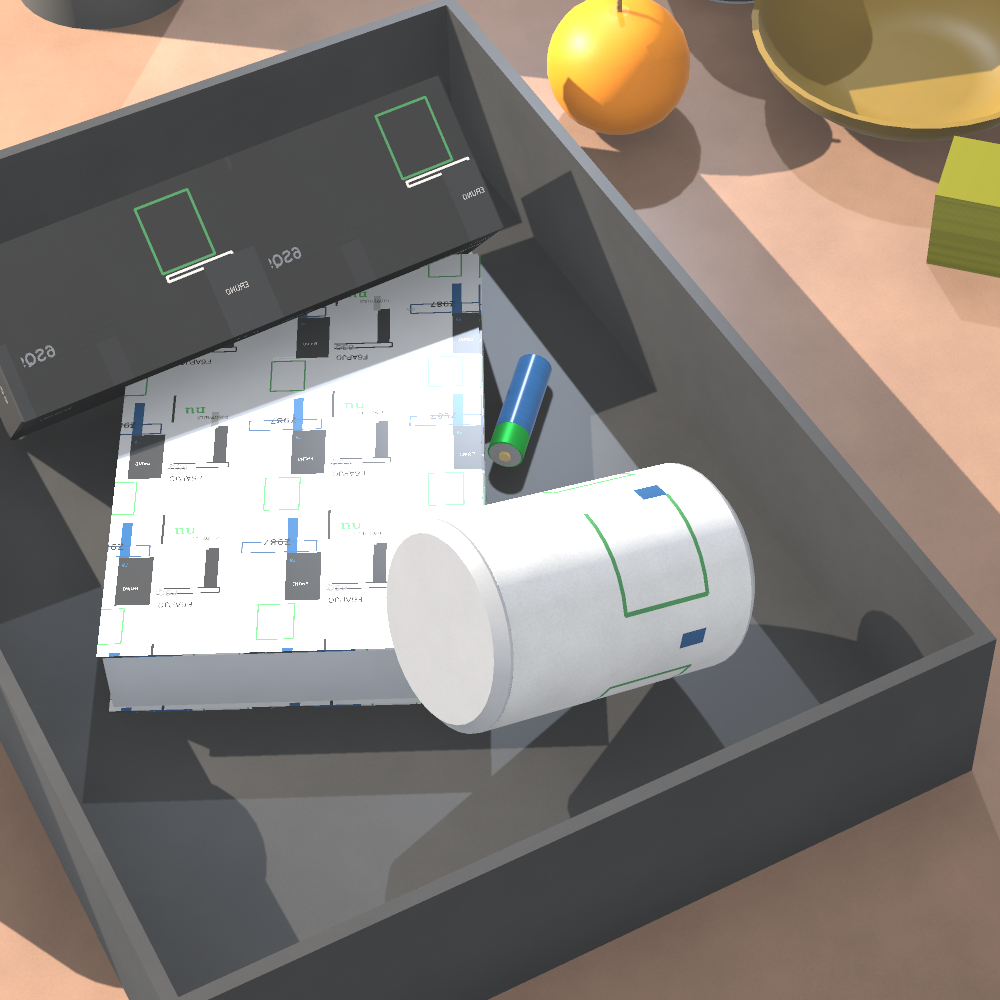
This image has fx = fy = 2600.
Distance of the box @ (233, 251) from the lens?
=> Estimated at 1001 mm.
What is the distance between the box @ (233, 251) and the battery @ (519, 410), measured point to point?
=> Just about 128 mm.
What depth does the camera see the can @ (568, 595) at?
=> The can @ (568, 595) sits about 857 mm away.
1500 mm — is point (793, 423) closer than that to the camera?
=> yes
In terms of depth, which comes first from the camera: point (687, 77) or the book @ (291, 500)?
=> The book @ (291, 500) is in front.
